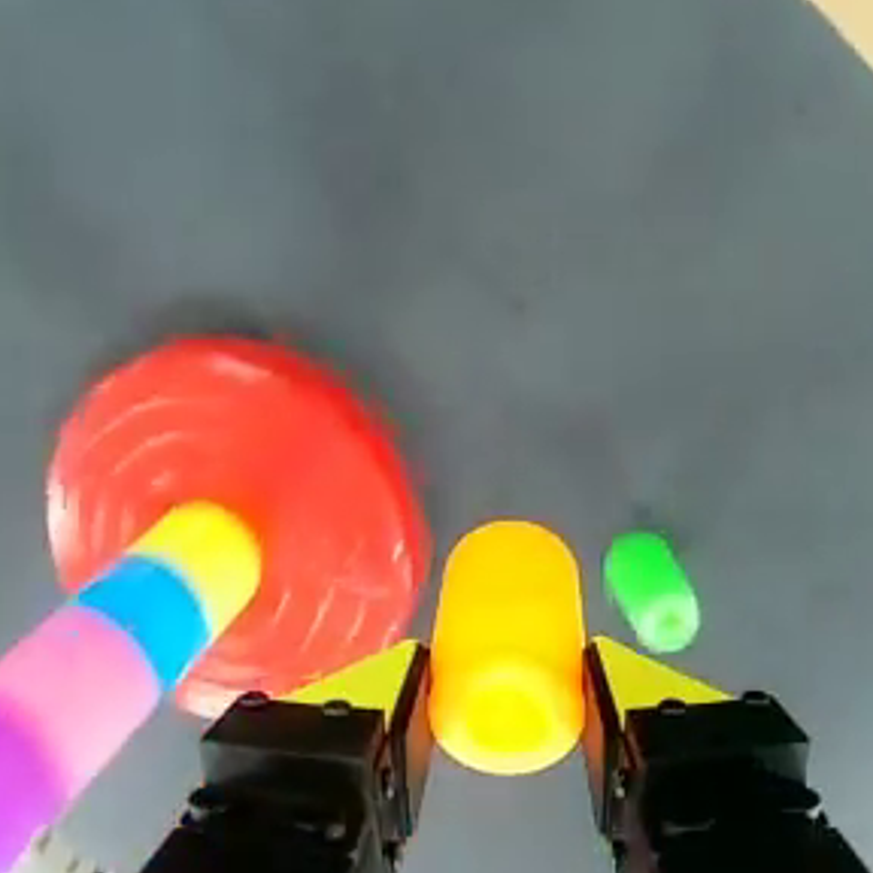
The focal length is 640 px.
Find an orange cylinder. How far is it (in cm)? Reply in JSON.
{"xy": [507, 641], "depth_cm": 9.9}
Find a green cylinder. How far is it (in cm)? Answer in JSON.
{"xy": [647, 586], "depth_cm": 22.0}
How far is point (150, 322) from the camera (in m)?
0.230
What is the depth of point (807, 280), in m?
0.237
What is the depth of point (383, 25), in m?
0.210
